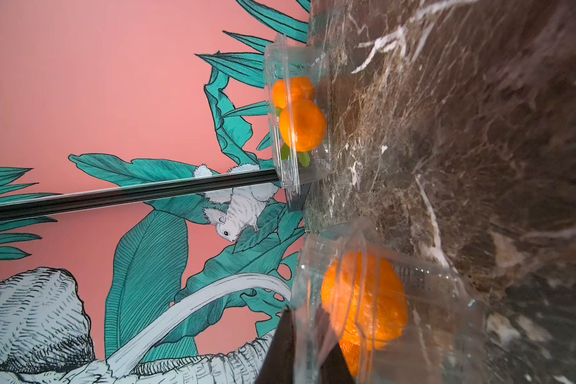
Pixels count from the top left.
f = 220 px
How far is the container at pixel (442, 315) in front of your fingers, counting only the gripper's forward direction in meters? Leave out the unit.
0.025
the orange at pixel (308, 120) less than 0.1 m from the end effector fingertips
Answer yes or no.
no
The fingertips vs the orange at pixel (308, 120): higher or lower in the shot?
lower
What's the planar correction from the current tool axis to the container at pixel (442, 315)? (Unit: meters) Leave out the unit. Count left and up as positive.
-0.083, -0.030
